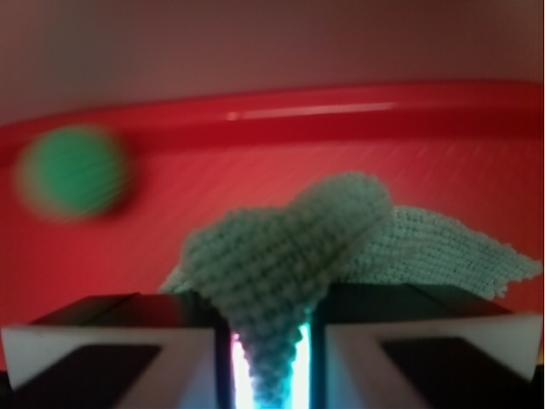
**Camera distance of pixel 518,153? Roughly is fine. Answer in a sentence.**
The depth is 10cm.

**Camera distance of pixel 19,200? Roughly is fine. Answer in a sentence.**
The depth is 14cm.

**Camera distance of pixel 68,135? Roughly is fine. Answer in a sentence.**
The depth is 10cm.

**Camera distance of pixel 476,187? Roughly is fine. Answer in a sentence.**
The depth is 10cm.

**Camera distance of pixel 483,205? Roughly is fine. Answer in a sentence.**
The depth is 10cm.

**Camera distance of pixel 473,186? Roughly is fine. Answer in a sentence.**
The depth is 10cm.

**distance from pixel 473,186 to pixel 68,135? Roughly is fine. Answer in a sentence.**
They're about 15cm apart.

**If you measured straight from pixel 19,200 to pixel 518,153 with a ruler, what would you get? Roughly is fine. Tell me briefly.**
24cm

